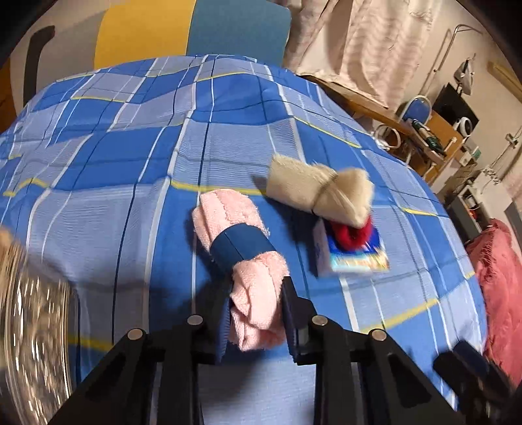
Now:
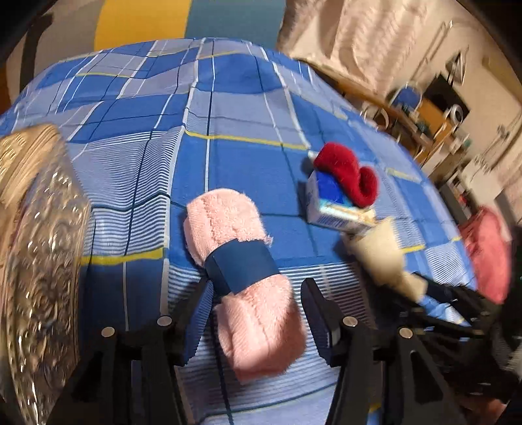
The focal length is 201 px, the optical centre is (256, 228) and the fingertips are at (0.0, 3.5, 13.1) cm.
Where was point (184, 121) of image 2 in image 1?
[170, 170]
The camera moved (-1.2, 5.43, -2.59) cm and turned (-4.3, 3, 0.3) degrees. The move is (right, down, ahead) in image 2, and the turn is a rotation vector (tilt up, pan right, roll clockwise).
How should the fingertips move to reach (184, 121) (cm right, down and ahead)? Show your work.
In image 1: (170, 170)
Lens distortion: too large to triangulate
Estimated depth ≈ 19.9 cm
Right of the camera ≈ -8.3 cm
Down from the camera ≈ -12.3 cm
Offset = (right, down, depth) − fingertips = (-8.3, -12.3, 19.9) − (0.0, 3.5, 13.1) = (-8.3, -15.8, 6.8) cm
Is that point where the fingertips would close? no
